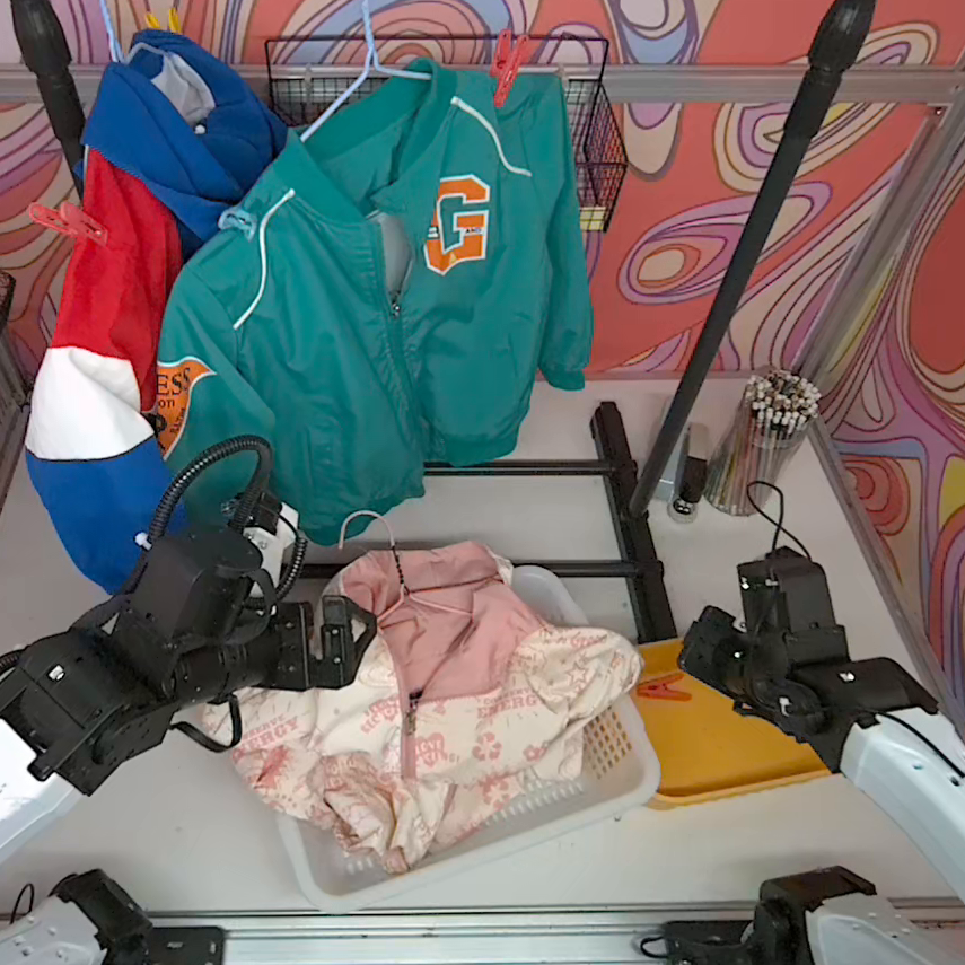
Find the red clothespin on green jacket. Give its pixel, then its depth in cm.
(509, 46), 91.1 cm
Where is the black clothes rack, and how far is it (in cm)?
(642, 491), 99.9 cm
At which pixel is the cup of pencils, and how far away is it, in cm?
(777, 409), 94.6 cm
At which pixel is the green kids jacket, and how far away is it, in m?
(394, 295), 0.736 m
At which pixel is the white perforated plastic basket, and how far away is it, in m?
(612, 772), 0.827 m
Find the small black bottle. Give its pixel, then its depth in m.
(693, 480), 1.051 m
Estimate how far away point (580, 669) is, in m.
0.808
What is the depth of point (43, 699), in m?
0.469
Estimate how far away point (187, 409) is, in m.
0.674
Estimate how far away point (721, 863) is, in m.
0.826
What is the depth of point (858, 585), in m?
1.024
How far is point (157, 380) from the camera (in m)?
0.643
